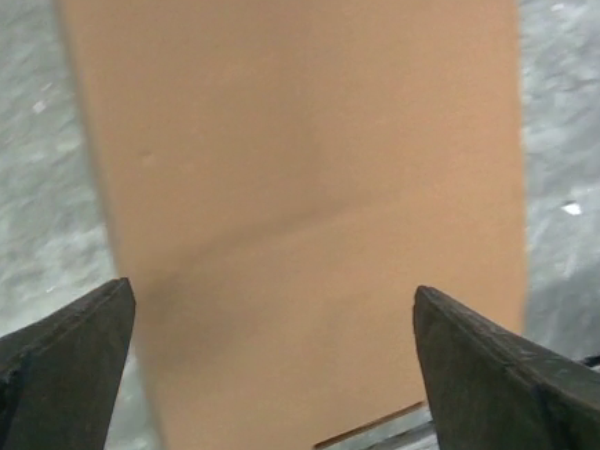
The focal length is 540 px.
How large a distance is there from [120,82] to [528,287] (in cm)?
29.1

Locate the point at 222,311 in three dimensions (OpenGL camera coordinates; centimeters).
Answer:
(-3.9, -4.4, -27.2)

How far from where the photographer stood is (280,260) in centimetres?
28.0

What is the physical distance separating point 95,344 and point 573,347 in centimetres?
38.2

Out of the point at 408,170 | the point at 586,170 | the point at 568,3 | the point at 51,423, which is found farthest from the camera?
the point at 586,170

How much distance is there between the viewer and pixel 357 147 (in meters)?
0.28

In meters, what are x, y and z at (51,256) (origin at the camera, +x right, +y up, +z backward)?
(-0.111, -0.014, -0.236)

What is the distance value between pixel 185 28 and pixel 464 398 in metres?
0.19

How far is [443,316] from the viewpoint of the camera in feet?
0.42

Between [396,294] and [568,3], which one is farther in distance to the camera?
[568,3]

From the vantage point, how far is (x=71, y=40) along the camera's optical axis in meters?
0.22

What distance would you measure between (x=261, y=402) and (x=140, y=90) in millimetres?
174

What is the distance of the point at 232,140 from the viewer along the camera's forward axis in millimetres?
256

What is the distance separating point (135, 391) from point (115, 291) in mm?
150

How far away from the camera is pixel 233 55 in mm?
248

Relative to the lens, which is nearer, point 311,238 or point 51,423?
point 51,423

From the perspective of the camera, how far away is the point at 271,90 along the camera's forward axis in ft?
0.85

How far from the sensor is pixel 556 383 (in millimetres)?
86

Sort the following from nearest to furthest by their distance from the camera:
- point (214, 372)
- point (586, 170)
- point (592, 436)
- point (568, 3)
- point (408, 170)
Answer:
point (592, 436)
point (214, 372)
point (408, 170)
point (568, 3)
point (586, 170)

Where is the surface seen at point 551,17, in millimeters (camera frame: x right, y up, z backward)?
(153, 127, -334)

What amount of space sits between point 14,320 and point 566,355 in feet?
1.21

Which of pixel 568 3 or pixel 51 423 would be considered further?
pixel 568 3

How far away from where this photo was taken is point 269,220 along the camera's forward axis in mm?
272
